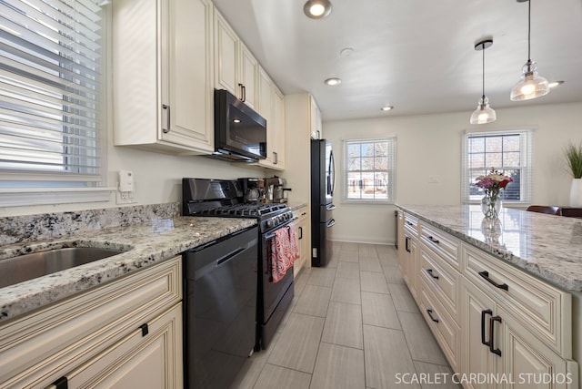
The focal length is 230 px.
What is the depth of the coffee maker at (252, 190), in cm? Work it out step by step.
Opposite edges: (238, 184), (264, 184)
Actual size ≈ 28.8 cm
Size in the image = 264 − 238 = 26 px
Distance = focal length × actual size / size in the image = 230 × 28.8 / 26 = 254.8 cm
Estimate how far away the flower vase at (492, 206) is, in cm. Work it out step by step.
Opposite edges: (487, 195), (487, 218)
Actual size ≈ 15.9 cm
Size in the image = 218 − 195 = 23 px
Distance = focal length × actual size / size in the image = 230 × 15.9 / 23 = 159.0 cm
